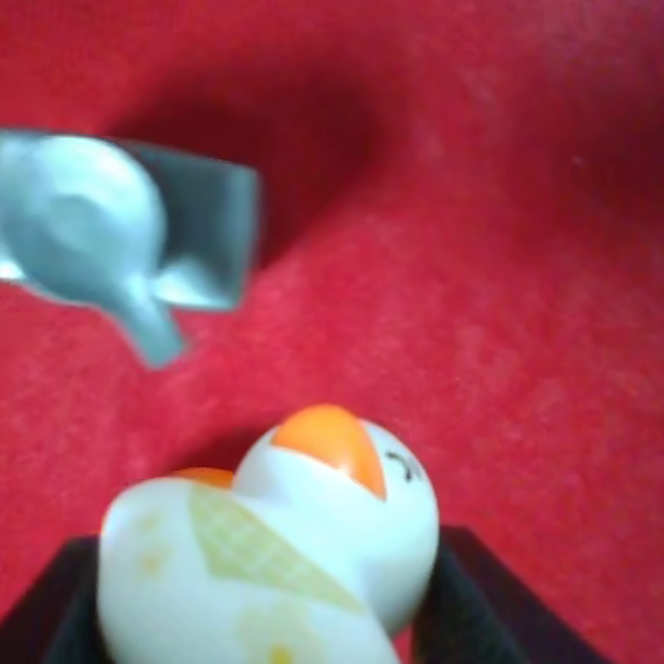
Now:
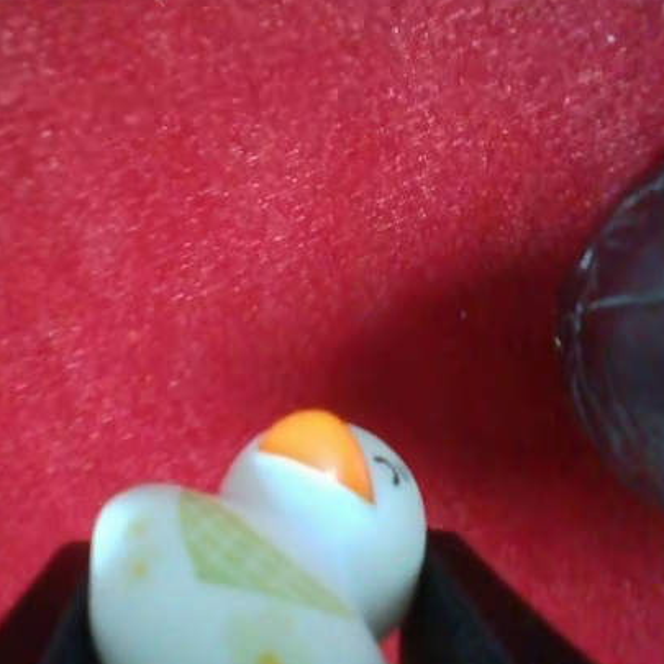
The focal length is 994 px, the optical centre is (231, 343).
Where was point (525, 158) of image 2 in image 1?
out of view
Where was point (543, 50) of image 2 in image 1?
out of view
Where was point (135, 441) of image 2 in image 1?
out of view
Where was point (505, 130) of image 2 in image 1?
out of view
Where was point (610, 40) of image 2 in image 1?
out of view
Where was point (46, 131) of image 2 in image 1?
out of view
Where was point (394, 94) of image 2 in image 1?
out of view
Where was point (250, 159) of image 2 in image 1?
out of view
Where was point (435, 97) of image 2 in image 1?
out of view
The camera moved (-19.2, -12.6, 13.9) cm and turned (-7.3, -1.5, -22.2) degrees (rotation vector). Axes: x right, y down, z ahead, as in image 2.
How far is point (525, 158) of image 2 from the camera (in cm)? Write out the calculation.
In image 1: out of view, so can't triangulate
Depth ≈ 16.9 cm
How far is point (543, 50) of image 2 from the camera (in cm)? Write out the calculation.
In image 1: out of view, so can't triangulate
Depth ≈ 16.5 cm
